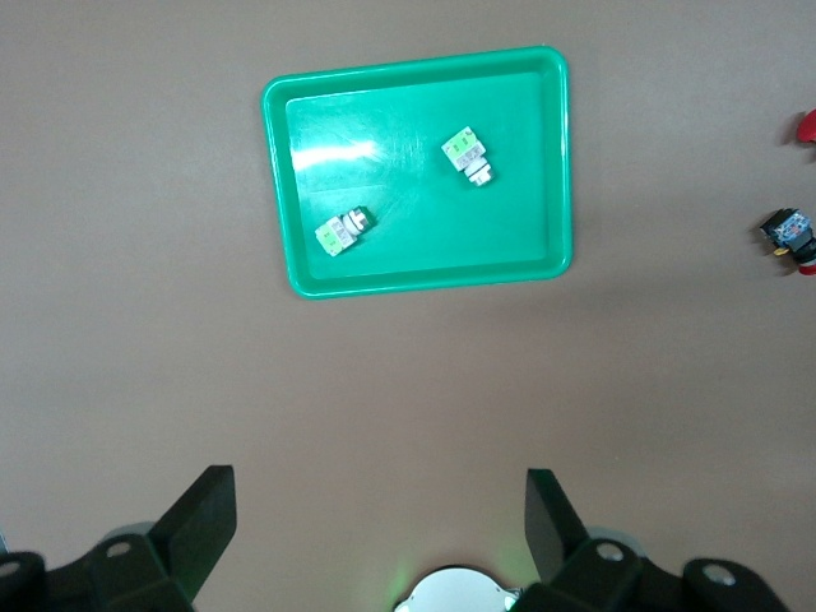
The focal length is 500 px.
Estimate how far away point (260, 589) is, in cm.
74.2
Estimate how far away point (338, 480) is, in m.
0.689
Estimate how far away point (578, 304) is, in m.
0.616
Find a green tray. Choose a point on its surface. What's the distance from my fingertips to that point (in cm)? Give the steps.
Where the fingertips would meet: pixel (381, 498), depth ≈ 16.4 cm
Green tray: pixel (421, 268), depth ≈ 61.1 cm
Forward = object depth - fingertip depth = 61.1 - 16.4 = 44.7 cm
Right of the fingertips ≈ 2.2 cm
Down from the fingertips ≈ -11.5 cm
Straight-line distance = sqrt(forward^2 + right^2 + down^2) = sqrt(44.7^2 + 2.2^2 + (-11.5)^2) = 46.2 cm
